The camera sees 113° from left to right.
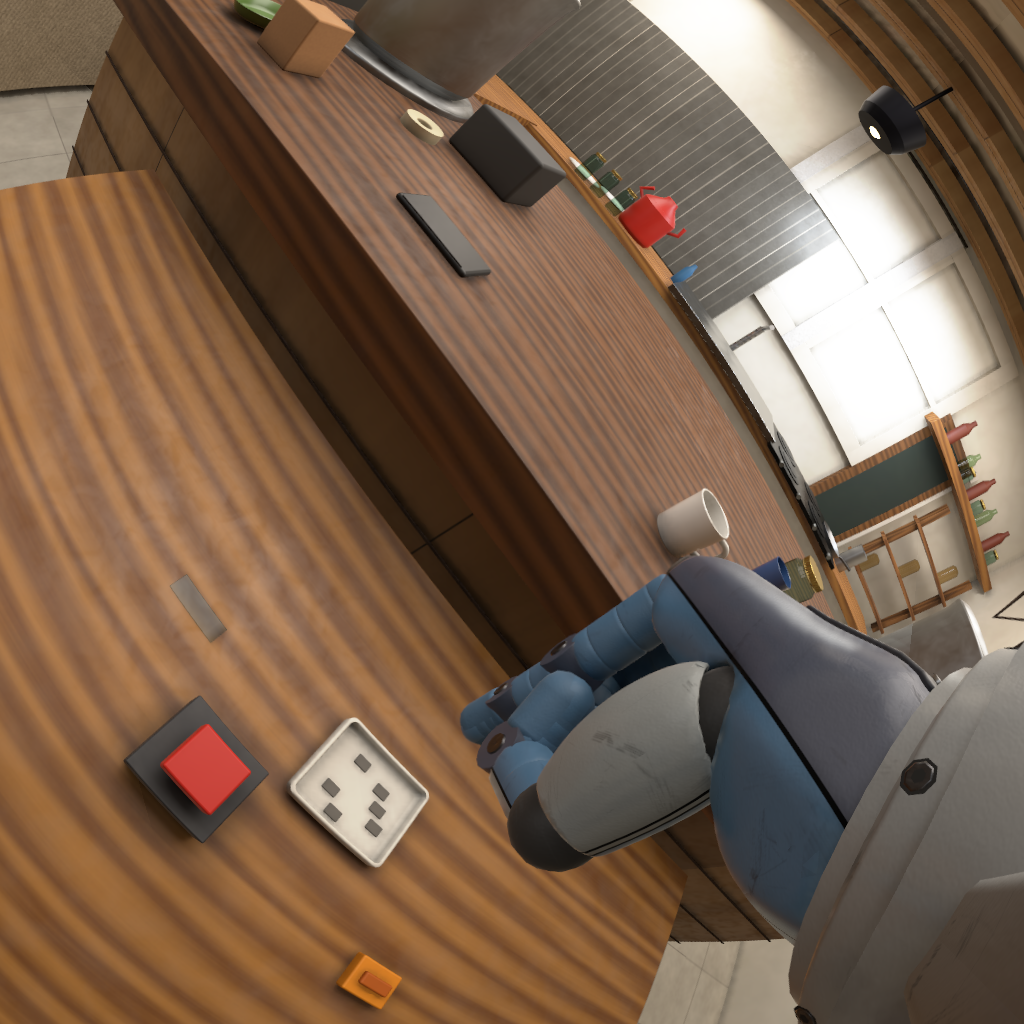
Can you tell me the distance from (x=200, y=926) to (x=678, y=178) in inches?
157.39

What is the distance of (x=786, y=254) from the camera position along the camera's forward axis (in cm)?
284.1

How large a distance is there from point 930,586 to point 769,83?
4.131 meters

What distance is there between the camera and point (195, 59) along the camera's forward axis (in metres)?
0.509

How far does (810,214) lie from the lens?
2.636m

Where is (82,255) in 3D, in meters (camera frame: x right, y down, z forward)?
(-0.603, -0.360, 0.485)

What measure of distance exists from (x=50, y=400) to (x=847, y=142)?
407.3cm

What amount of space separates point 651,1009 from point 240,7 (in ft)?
11.834

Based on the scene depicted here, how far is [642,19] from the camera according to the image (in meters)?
2.380

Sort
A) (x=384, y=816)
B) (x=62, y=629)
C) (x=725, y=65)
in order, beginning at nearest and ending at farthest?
(x=62, y=629) < (x=384, y=816) < (x=725, y=65)

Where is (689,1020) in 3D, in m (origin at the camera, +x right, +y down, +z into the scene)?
(0.907, 2.600, 1.612)

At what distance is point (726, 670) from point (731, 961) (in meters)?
3.497

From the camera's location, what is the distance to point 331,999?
1.152 ft

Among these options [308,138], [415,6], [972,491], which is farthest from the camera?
[972,491]

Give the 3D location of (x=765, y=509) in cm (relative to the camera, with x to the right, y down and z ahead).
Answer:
(77.8, -0.8, 145.9)

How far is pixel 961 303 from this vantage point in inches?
96.26

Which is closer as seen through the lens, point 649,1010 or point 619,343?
point 619,343

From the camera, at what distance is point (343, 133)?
0.659 metres

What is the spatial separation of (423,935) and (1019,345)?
14.450 ft

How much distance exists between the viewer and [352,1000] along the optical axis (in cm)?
36.4

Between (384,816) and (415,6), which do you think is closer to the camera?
(384,816)

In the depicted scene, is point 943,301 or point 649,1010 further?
point 943,301

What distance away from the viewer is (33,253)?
42.3 cm
